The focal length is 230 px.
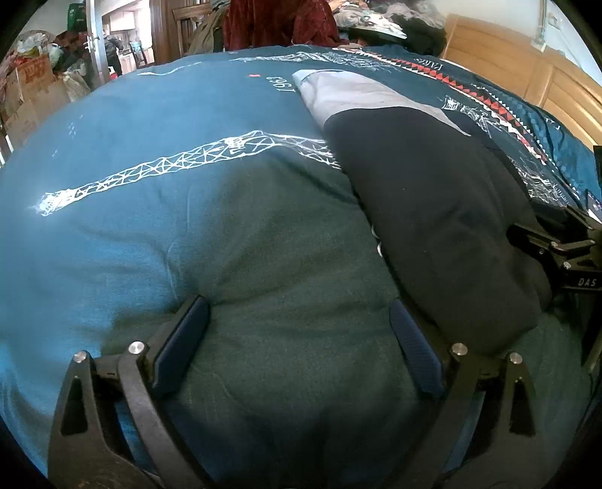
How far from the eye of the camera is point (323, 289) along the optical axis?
0.112m

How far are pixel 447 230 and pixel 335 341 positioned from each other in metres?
0.085

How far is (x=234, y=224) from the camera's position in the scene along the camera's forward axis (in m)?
0.128

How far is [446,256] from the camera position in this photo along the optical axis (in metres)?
0.104

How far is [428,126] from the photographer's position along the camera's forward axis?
6.37 inches

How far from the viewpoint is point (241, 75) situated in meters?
0.331

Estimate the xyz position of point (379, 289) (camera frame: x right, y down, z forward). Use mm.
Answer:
(43, 26, 114)

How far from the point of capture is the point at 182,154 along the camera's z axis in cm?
16.2

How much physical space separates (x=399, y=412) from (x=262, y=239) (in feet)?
0.366

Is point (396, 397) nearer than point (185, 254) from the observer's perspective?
Yes

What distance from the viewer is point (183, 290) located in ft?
0.344

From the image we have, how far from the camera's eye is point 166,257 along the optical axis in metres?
0.111

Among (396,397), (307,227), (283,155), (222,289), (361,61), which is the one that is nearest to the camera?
(396,397)

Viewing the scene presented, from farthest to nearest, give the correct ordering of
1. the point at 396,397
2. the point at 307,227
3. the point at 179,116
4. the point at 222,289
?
the point at 179,116
the point at 307,227
the point at 222,289
the point at 396,397

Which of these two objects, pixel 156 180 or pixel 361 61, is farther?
pixel 361 61

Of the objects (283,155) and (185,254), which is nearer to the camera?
(185,254)

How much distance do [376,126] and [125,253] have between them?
200 millimetres

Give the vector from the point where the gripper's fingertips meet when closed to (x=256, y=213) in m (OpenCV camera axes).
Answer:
(-0.024, -0.050, 0.003)

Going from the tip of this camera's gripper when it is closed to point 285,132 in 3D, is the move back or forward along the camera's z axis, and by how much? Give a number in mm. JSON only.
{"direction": "forward", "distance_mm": 58}

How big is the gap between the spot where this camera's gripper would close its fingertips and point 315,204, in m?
0.058

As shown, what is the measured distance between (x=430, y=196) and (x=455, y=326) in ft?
0.251

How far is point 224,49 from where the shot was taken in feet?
2.825

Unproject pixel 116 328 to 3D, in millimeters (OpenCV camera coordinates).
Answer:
(-93, 45, 84)

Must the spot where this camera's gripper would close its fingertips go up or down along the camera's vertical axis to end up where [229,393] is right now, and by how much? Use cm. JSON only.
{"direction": "down", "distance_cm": 3.0}

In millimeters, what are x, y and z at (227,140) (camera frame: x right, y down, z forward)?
(-59, -83, 175)

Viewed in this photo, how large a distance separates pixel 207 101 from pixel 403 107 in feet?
0.757

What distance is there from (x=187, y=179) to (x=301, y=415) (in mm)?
153
